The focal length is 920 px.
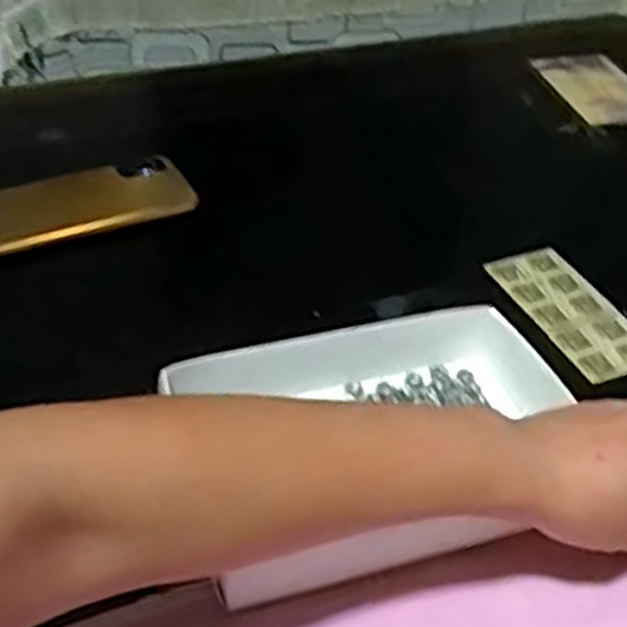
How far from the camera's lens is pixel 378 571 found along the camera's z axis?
438 mm

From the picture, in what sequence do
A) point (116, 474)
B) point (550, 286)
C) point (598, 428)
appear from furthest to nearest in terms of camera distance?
point (550, 286), point (598, 428), point (116, 474)

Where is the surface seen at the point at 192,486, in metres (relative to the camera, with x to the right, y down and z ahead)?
(-0.041, 0.059, 0.311)

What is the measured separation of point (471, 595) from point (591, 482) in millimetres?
86

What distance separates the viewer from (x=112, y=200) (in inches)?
24.86

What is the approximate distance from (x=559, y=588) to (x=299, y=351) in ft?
0.60

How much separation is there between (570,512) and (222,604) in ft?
0.53

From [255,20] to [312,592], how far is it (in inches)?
38.77

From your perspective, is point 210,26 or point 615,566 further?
point 210,26

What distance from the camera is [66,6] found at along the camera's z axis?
3.635 feet

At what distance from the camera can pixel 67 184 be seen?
0.64 metres

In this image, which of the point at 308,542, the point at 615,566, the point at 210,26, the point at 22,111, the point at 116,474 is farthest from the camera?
the point at 210,26

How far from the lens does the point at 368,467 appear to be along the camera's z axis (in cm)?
34.9

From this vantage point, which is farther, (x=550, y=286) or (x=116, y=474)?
(x=550, y=286)

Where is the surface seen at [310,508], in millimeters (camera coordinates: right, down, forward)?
(-1, 74, 343)

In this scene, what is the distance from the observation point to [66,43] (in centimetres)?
114.9

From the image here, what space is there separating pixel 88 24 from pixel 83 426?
0.95 meters

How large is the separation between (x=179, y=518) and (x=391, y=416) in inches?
3.72

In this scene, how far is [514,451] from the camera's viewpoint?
38.1 centimetres

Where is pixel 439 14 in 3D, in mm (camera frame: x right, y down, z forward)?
(189, -449, 1398)

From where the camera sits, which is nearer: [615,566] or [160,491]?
[160,491]

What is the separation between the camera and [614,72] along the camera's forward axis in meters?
0.89

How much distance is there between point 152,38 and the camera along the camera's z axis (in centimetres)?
120.8
